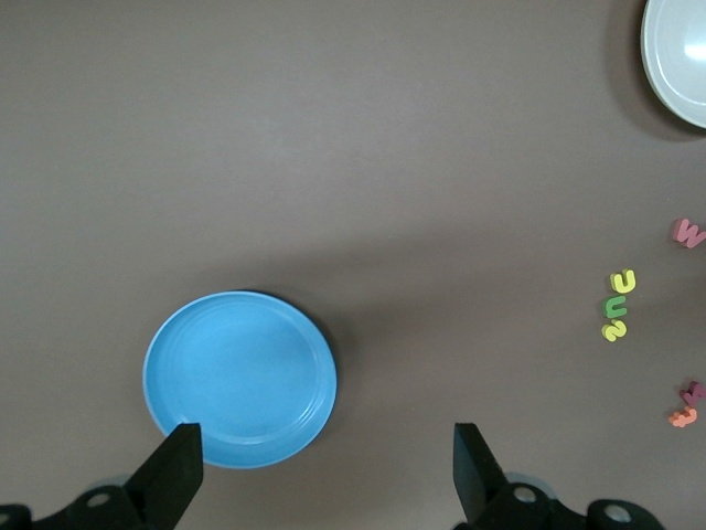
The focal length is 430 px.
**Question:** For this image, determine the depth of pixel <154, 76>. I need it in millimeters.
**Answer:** About 404 mm

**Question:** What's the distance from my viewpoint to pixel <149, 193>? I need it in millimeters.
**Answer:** About 425 mm

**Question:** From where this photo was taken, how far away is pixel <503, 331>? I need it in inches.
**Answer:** About 18.9 in

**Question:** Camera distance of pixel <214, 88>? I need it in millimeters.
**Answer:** About 410 mm

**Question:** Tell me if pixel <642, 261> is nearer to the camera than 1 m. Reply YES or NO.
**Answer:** YES

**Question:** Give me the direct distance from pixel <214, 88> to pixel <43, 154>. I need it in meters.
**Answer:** About 0.178 m

